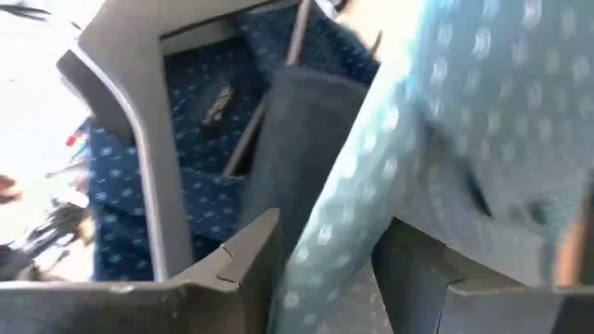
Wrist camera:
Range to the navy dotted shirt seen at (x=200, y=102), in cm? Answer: 25 cm
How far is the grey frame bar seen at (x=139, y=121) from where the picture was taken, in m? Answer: 0.17 m
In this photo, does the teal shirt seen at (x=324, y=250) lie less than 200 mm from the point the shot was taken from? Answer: yes
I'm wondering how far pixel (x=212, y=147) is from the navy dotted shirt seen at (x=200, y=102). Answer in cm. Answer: 4 cm
